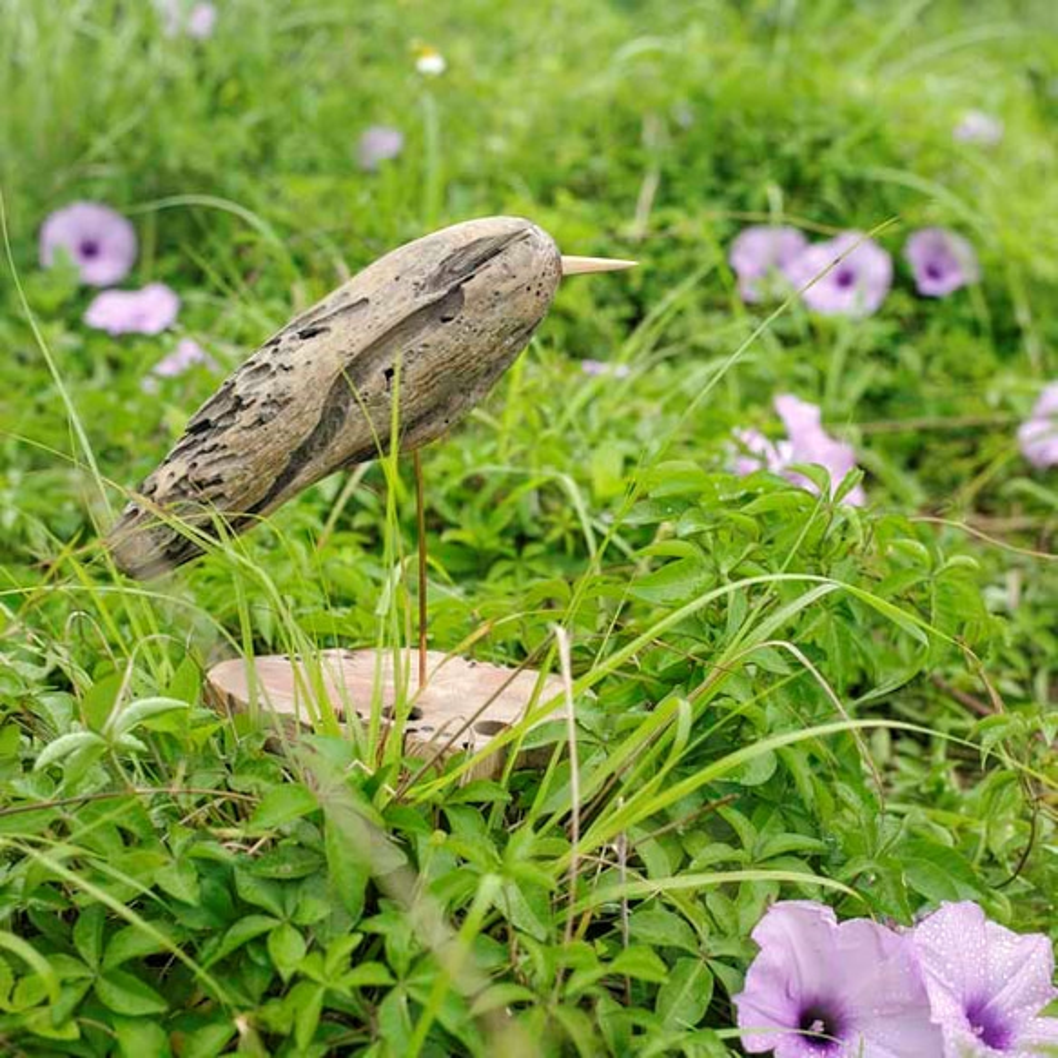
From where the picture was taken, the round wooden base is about 1.31 m away.
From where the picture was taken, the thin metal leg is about 1.34 m away.
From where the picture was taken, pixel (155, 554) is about 1.34 m away.
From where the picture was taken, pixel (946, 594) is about 1.40 m away.
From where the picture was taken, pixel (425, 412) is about 1.33 m away.
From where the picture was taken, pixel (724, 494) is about 1.41 m away.
